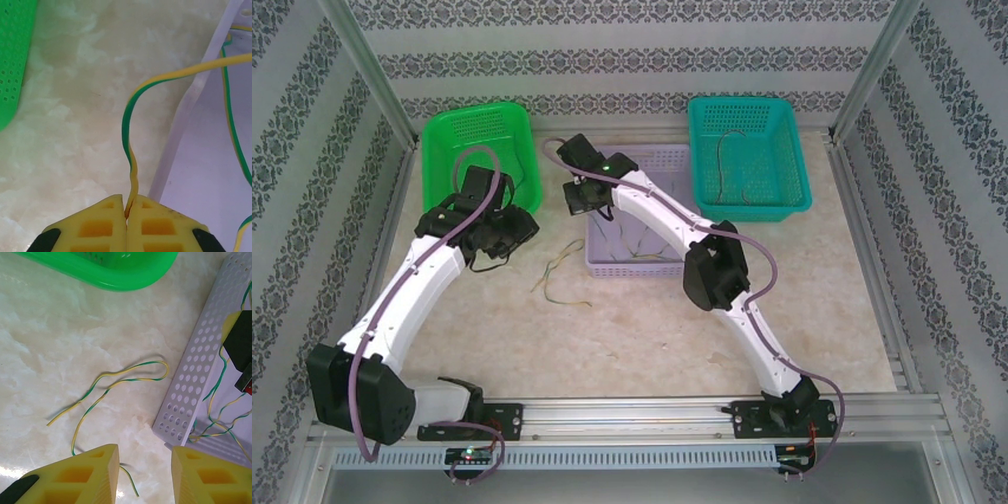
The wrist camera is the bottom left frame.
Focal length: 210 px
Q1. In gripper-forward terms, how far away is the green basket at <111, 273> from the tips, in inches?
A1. I'd say 4.4 inches.

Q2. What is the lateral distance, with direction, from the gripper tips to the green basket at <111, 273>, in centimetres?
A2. 2.8 centimetres left, roughly.

